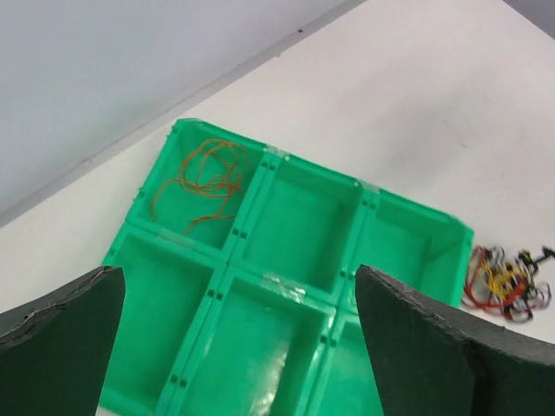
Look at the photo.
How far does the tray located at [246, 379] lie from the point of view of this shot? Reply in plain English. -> The camera's distance to the tray located at [246, 379] comes out to 17.8 inches.
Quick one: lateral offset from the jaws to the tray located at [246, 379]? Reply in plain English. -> The off-center distance of the tray located at [246, 379] from the gripper centerline is 0.2 inches to the right.
